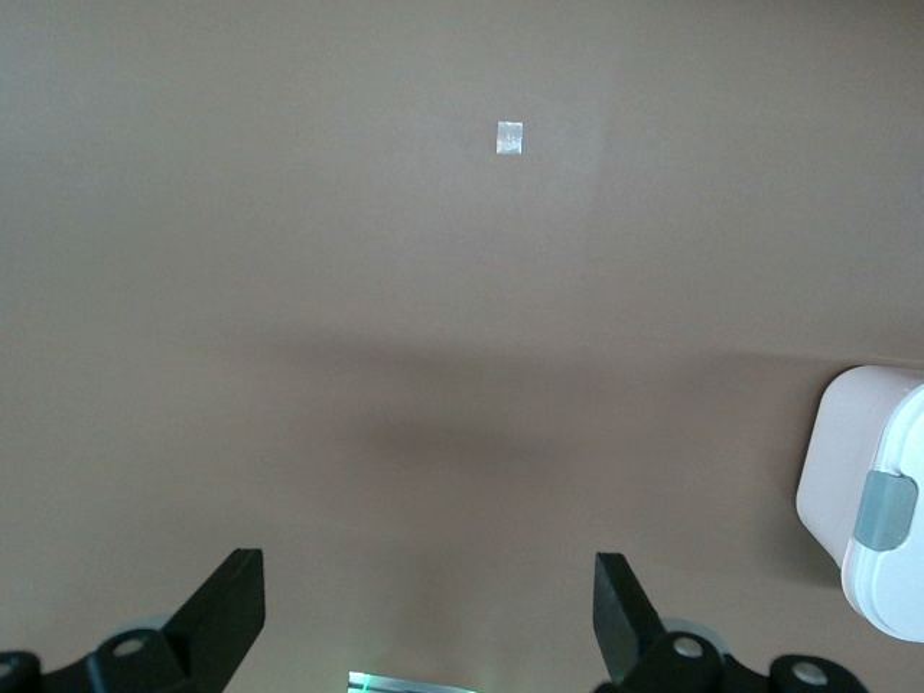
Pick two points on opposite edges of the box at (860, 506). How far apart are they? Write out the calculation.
Real span ≈ 22.6 cm
Edge pixels: (860, 367), (860, 614)
Span in the image = 614 - 367 = 247 px
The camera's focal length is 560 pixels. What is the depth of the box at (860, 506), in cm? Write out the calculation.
Depth = focal length × real span / span in the image = 560 × 22.6 / 247 = 51.2 cm
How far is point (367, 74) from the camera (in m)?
0.53
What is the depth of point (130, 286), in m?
0.58
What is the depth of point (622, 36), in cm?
51.3
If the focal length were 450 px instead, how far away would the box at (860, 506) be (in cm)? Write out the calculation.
Depth = focal length × real span / span in the image = 450 × 22.6 / 247 = 41.2 cm
